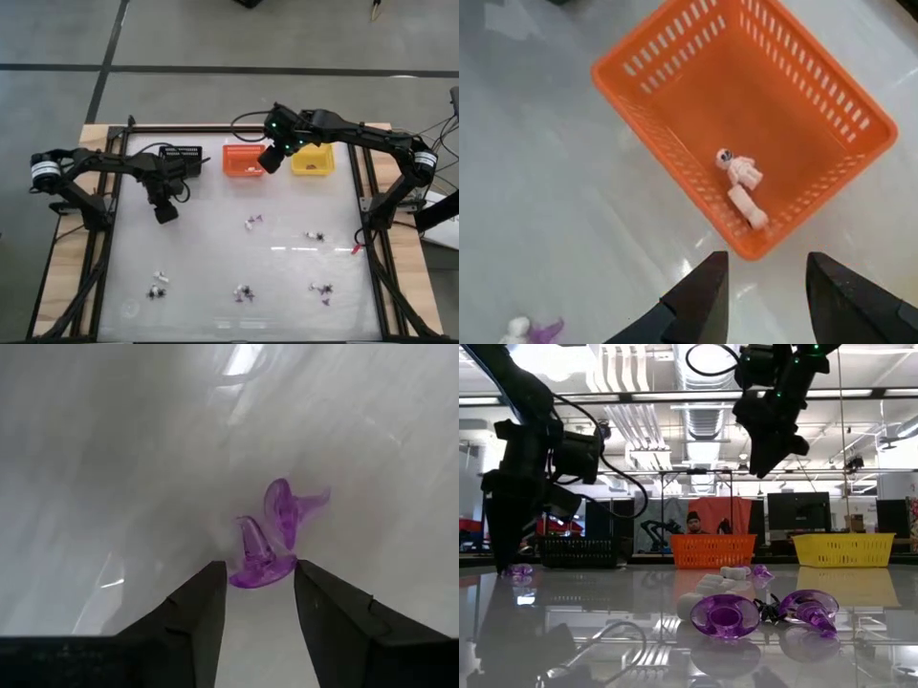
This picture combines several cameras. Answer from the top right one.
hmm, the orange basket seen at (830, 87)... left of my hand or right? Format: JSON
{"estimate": "right"}
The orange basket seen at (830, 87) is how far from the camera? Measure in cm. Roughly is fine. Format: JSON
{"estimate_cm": 23}
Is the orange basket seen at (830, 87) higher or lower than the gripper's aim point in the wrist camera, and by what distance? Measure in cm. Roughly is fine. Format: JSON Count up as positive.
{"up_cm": 4}
